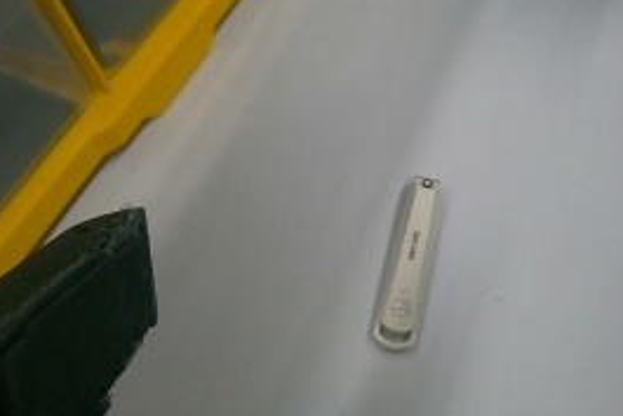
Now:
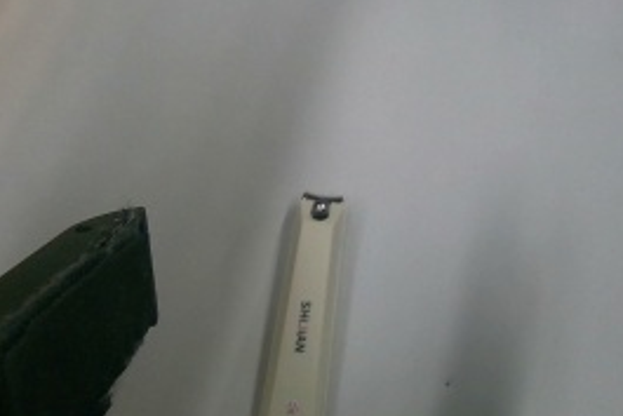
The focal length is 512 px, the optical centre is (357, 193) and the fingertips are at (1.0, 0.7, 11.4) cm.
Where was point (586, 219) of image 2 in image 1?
[601, 216]
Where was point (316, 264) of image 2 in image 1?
[424, 212]
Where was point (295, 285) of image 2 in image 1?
[410, 222]
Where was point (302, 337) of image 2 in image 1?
[413, 251]
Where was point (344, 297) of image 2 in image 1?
[436, 240]
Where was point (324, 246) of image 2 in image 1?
[429, 202]
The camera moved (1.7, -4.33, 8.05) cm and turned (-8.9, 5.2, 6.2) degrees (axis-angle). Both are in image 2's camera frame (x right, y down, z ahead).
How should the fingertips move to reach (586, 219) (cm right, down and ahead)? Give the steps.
In image 1: (601, 216)
Lens distortion: small
With the camera's turn undone = (601, 216) rotated by (8.9, -5.2, -6.2) degrees = (545, 114)
Parallax in y = 114 - 219 = -105 px
Pixels from centre = 114 - 193 = -79 px
Depth = (focal length * move down - pixels from centre * move ahead) / parallax = (512 * (-4.33) - (-79) * 8.05) / (-105) = (-2216.96 - (-635.95)) / (-105) = -1581.01 / (-105) = 15.1 cm
Right of the camera = (x - centre x) * depth / focal length = (586 - 357) * 15.1 / 512 = 6.8 cm
Down from the camera = (y - centre y) * depth / focal length = (219 - 193) * 15.1 / 512 = 0.8 cm
Offset = (right, down, depth) - fingertips = (6.8, 0.8, 15.1) - (1.0, 0.7, 11.4) = (5.8, 0.1, 3.7) cm
If I closed now, would that point be between the fingertips? no
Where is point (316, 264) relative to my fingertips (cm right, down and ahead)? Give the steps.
In image 1: (424, 212)
Lens distortion: small
With the camera's turn undone = (424, 212) rotated by (8.9, -5.2, -6.2) degrees = (375, 128)
Parallax in y = 128 - 264 = -136 px
Pixels from centre = 128 - 193 = -65 px
Depth = (focal length * move down - pixels from centre * move ahead) / parallax = (512 * (-4.33) - (-65) * 8.05) / (-136) = (-2216.96 - (-523.25)) / (-136) = -1693.71 / (-136) = 12.5 cm
Right of the camera = (x - centre x) * depth / focal length = (316 - 357) * 12.5 / 512 = -1.0 cm
Down from the camera = (y - centre y) * depth / focal length = (264 - 193) * 12.5 / 512 = 1.7 cm
Offset = (right, down, depth) - fingertips = (-1.0, 1.7, 12.5) - (1.0, 0.7, 11.4) = (-2.0, 1.0, 1.1) cm
If I closed now, would that point be between the fingertips? maybe
